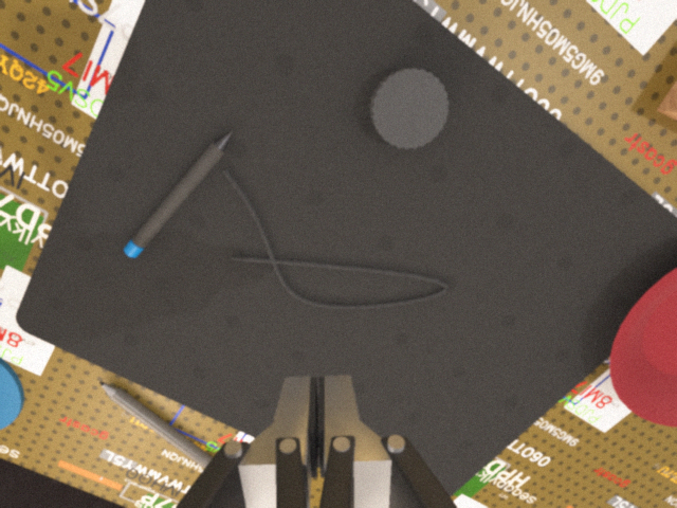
### How far do the arm's fingertips sit from the cap at x=409, y=108, in centimeters? Round it. Digits only.
15

### Looking at the image, how far left or right of the fingertips is the pen at x=157, y=424, in centimeters? Round it. Digits only. Use signs: + is right.
-13

### gripper to the pen at x=178, y=195: go left or go right?
left

### Which way, and how far, should the hand shift sideways to be centered on the spot at pixel x=397, y=65, in centimeters? Round it. Digits only. Use signs: + is right.
+4

